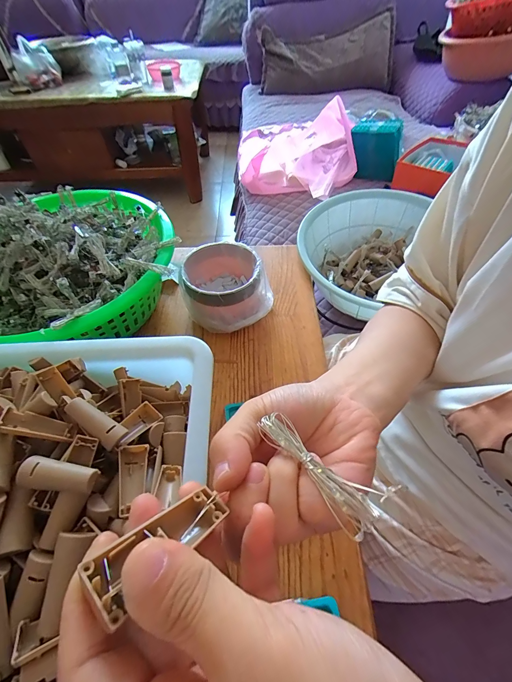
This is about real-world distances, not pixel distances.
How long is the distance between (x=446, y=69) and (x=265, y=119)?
2.256ft

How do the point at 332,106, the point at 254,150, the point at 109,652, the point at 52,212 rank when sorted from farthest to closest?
the point at 254,150 > the point at 332,106 > the point at 52,212 > the point at 109,652

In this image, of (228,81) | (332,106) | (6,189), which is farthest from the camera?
(228,81)

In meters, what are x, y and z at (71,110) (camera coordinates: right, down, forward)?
(-0.797, -1.000, 1.338)

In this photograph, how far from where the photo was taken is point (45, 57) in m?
1.385

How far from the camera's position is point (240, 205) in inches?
38.67

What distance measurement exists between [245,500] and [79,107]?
5.816 feet

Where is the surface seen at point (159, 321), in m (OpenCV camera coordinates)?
(-0.155, -0.031, 0.497)

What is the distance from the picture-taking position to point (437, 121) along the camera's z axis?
1.202 metres

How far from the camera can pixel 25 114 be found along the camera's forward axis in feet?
4.397

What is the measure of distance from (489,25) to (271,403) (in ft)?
4.951

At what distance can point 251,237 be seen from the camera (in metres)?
0.822

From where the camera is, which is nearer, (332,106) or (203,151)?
(332,106)

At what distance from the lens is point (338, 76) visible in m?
1.375

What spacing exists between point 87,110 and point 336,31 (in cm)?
113.7

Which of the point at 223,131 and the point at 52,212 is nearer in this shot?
the point at 52,212

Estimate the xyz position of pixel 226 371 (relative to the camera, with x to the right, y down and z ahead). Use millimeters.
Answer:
(-42, 44, 440)

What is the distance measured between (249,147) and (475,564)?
1168mm

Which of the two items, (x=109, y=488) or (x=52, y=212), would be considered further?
(x=52, y=212)

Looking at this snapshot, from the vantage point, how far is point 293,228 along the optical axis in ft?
2.589

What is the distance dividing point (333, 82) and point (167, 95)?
74.5cm

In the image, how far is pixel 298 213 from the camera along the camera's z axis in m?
0.813

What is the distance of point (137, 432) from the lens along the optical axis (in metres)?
0.261
